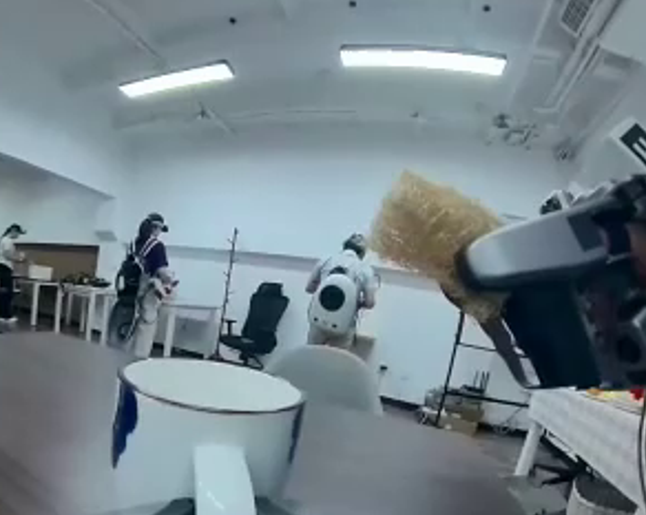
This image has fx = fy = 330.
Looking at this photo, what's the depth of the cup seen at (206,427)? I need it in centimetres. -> I'd estimate 9.2 cm.
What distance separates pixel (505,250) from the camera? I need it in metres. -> Maybe 0.168 m.
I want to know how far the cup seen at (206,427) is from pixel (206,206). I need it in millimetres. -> The distance is about 4417 mm.
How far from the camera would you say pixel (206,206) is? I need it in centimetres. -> Close to 420.5 cm.
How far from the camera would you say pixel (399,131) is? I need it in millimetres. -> Its depth is about 4002 mm.
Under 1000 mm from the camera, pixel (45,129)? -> no
